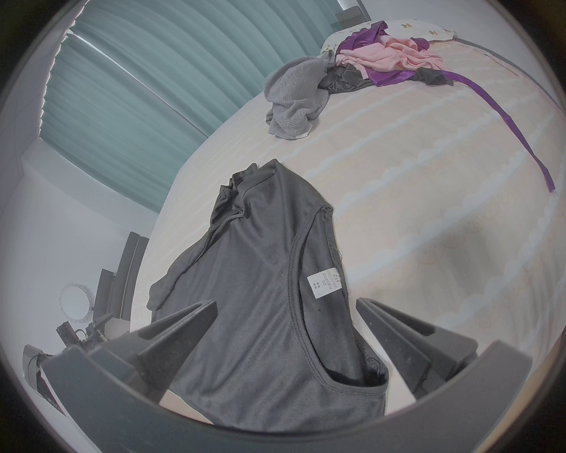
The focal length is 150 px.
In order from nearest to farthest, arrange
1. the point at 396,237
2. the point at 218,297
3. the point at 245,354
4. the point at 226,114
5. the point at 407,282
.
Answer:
the point at 407,282 → the point at 396,237 → the point at 245,354 → the point at 218,297 → the point at 226,114

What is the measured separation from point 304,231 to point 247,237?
0.318 feet

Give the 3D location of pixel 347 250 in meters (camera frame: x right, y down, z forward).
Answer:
(0.067, 0.025, 0.149)

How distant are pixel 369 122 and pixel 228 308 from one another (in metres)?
0.364

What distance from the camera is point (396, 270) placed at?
11.4 centimetres

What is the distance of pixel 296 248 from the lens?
17.8 cm

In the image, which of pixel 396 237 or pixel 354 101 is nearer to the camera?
pixel 396 237

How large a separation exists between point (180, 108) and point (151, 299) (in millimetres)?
1583

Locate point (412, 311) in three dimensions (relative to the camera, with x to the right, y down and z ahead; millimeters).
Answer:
(108, 71, 93)

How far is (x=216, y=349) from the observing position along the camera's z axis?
0.178 metres

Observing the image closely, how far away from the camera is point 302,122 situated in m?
0.248

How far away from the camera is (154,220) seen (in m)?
1.988

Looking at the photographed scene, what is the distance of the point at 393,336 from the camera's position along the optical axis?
0.164 feet

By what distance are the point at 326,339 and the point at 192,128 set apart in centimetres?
181.9

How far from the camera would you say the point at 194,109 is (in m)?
1.078

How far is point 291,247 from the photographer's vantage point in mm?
182

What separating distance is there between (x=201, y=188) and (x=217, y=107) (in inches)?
46.64

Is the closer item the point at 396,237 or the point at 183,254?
the point at 396,237

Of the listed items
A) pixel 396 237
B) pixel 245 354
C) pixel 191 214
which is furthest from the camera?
pixel 191 214

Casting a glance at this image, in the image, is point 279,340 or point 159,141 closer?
point 279,340

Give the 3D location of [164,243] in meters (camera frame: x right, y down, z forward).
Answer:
(-0.492, 0.069, 0.531)

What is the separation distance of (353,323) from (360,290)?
3.0cm

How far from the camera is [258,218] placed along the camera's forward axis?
0.235 metres
